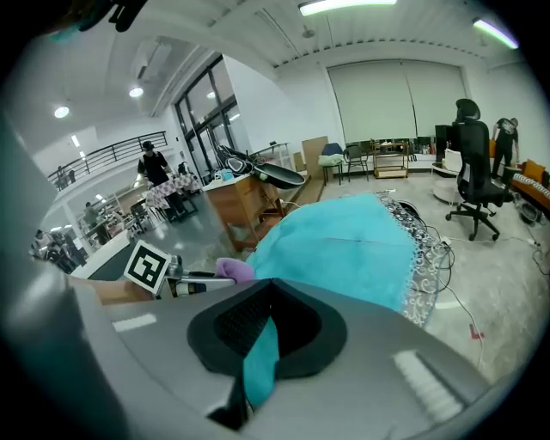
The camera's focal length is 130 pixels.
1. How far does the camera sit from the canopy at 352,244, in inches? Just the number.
10.2
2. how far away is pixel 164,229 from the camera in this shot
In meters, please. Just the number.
2.036
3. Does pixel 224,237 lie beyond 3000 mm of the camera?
nope
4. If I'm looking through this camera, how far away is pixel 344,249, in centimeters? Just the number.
26.3
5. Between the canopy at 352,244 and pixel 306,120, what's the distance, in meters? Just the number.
3.270
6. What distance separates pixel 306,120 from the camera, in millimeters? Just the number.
2551
